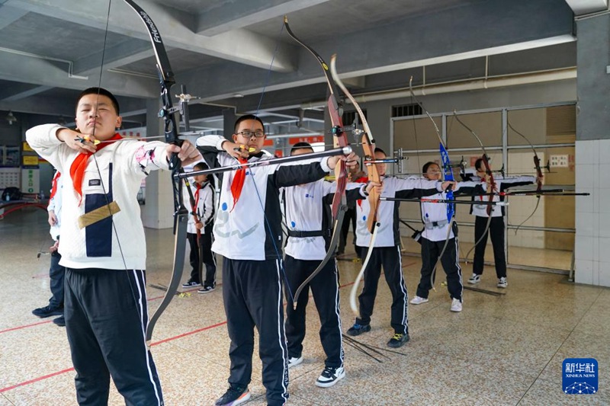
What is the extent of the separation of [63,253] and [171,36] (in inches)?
140

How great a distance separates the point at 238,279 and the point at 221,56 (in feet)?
12.8

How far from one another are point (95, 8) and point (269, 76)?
111 inches

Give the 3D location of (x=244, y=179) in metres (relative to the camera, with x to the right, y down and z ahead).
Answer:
(-0.25, -0.10, 1.89)

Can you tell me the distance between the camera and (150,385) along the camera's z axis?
137cm

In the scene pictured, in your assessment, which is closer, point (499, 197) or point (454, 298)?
point (454, 298)

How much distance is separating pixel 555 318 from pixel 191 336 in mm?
2489

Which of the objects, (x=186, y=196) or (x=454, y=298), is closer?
(x=454, y=298)

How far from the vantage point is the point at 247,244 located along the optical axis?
1836mm

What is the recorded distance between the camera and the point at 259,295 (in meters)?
1.83

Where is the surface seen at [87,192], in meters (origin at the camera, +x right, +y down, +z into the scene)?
(-0.66, -0.03, 1.39)

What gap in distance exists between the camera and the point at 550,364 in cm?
240

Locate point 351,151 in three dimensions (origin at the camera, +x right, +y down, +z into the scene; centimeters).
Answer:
(11, -13, 113)

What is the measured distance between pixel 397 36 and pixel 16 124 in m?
12.5

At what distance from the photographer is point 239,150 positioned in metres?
1.84

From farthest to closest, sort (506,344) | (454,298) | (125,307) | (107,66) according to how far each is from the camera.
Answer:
(107,66) → (454,298) → (506,344) → (125,307)

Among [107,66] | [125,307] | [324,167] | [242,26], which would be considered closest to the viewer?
[125,307]

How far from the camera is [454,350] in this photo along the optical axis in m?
2.61

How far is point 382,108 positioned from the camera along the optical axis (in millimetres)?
7527

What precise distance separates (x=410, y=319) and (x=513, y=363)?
0.90 m

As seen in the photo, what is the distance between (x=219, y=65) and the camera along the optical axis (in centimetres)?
672

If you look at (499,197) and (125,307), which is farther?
(499,197)

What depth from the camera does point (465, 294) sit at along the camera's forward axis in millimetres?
4016
